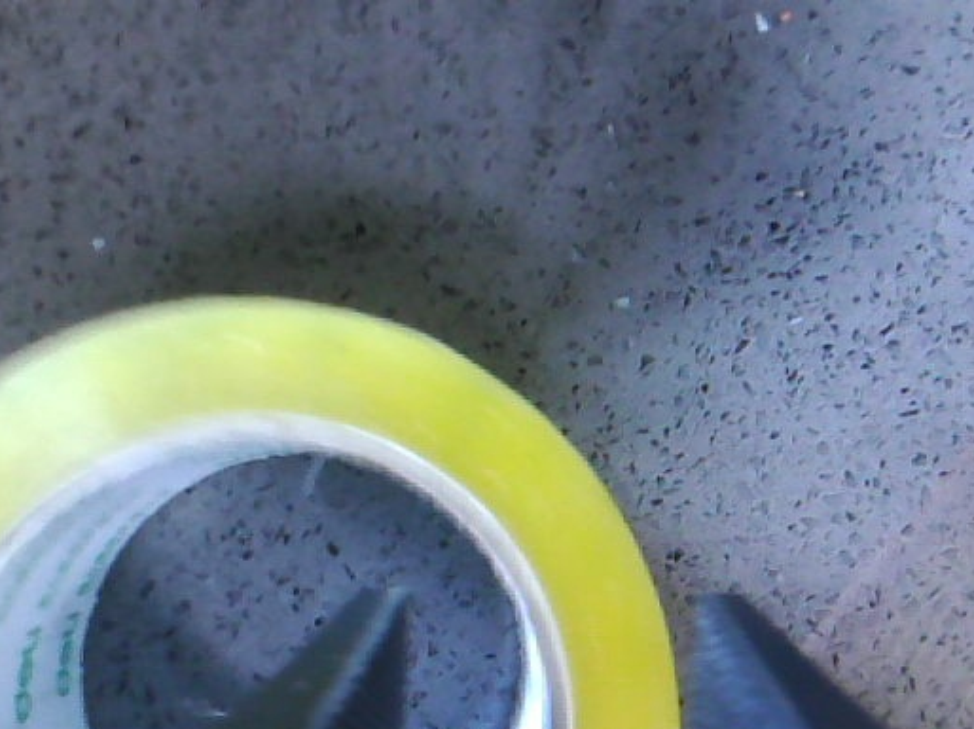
how far to the tape at (133, 406) from the fingertips
I need it in cm.
Answer: 6.3
